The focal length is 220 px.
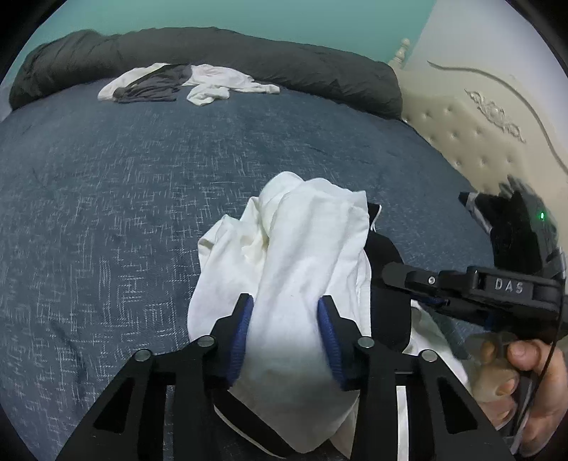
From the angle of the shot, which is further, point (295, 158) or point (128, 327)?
point (295, 158)

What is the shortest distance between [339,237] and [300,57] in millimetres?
873

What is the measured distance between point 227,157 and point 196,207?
10.5 centimetres

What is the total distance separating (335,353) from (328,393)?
3.7cm

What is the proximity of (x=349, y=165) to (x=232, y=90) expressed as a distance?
42.1 centimetres

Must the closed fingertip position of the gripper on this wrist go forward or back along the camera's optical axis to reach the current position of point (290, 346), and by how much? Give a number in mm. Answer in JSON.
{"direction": "back", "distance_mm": 33}

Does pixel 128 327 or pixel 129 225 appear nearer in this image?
pixel 128 327

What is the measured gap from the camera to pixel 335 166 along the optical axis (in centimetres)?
35.7

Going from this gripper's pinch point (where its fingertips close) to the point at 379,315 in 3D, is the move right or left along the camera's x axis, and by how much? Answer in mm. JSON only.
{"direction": "right", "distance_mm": 67}

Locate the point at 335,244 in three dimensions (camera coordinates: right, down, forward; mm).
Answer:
(32, 3, 135)

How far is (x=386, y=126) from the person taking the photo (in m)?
0.777

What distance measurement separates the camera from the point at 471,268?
0.096 m

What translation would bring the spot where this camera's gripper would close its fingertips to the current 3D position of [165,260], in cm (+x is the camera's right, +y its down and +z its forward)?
(-9.5, -1.9, 2.4)

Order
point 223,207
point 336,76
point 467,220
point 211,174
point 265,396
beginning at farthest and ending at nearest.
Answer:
point 336,76
point 467,220
point 211,174
point 223,207
point 265,396

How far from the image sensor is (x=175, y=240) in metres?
0.168

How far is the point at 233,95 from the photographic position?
0.482m

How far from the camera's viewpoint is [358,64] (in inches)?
28.04

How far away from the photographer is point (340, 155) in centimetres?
40.0

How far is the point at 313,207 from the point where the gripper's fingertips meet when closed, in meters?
0.062

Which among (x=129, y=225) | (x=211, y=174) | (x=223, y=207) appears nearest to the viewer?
(x=129, y=225)

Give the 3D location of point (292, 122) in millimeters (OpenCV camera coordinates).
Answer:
(17, -267, 446)

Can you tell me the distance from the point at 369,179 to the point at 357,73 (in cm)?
73.0

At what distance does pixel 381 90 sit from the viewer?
2.515ft

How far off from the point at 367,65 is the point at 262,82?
0.548 metres

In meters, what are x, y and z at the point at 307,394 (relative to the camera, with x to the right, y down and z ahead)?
(0.012, 0.077, 0.089)

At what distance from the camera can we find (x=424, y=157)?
687mm

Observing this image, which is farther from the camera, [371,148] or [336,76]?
[336,76]
